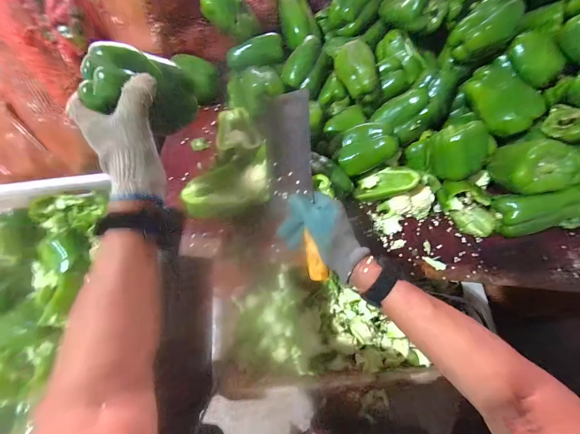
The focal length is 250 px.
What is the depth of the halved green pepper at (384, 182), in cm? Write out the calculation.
Endpoints: (354, 195), (421, 176)
True size ≈ 12.0 cm
Size in pixels = √((421 - 354)² + (195 - 176)²) = 70 px
Distance = focal length · true size / size in pixels = 250 · 12.0 / 70 = 42.9 cm
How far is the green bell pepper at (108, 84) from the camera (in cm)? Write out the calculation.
Endpoints: (80, 64), (198, 111)
True size ≈ 15.4 cm
Size in pixels = √((198 - 80)² + (111 - 64)²) = 127 px
Distance = focal length · true size / size in pixels = 250 · 15.4 / 127 = 30.3 cm
